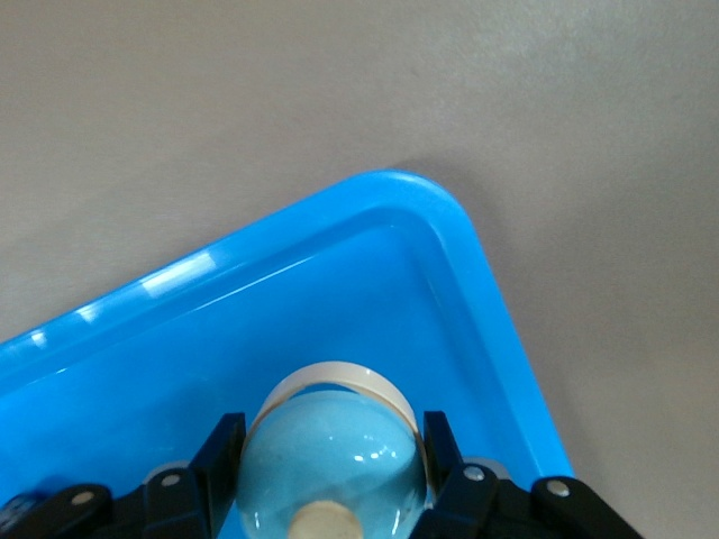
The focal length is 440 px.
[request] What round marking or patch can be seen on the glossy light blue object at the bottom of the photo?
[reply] It has a cream-coloured round patch near the bottom edge of the photo.
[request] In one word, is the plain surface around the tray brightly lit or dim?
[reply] Dim
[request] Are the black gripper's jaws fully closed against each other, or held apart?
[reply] Held apart, around an object
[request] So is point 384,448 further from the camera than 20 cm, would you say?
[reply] no
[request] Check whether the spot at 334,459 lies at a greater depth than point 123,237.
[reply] no
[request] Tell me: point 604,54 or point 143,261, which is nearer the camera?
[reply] point 604,54
